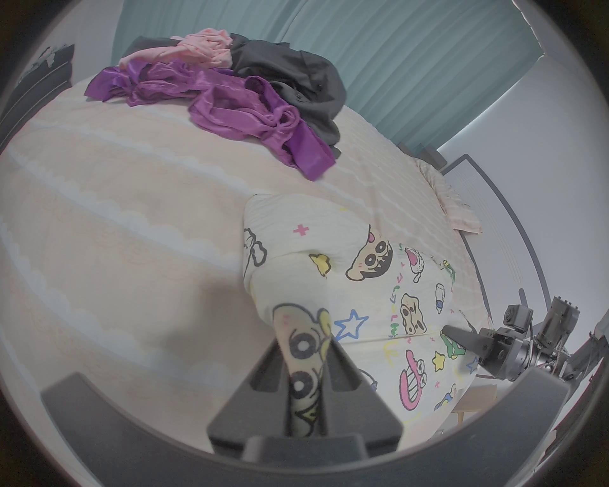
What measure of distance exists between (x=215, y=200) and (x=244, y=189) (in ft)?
0.102

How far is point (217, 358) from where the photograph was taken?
0.262ft

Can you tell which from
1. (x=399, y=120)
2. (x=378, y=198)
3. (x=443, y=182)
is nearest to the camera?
(x=378, y=198)

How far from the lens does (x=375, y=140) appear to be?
0.639 metres

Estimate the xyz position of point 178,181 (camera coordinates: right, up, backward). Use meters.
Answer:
(-0.108, 0.054, -0.115)

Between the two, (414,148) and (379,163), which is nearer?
(379,163)

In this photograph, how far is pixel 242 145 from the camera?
0.175 m

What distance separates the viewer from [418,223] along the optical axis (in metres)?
0.384

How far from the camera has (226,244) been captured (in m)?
0.117

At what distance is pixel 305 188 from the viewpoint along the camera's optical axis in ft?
0.639

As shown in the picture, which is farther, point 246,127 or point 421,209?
point 421,209

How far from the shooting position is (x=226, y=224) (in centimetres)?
12.4

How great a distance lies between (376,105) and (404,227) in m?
1.367

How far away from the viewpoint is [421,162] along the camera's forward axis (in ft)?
3.409

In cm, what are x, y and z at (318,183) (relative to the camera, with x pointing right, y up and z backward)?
(2.1, 8.3, -21.7)

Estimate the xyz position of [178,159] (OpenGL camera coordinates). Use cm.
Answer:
(-12.0, 8.1, -12.3)

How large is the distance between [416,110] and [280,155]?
168.2 centimetres

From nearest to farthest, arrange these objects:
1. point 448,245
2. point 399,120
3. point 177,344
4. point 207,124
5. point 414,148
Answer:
1. point 177,344
2. point 207,124
3. point 448,245
4. point 399,120
5. point 414,148

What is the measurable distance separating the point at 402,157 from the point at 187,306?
1272mm

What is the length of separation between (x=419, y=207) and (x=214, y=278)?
60.2 cm

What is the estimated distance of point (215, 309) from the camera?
9.3 cm

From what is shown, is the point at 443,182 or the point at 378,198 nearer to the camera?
the point at 378,198

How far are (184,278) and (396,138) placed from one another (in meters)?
1.878
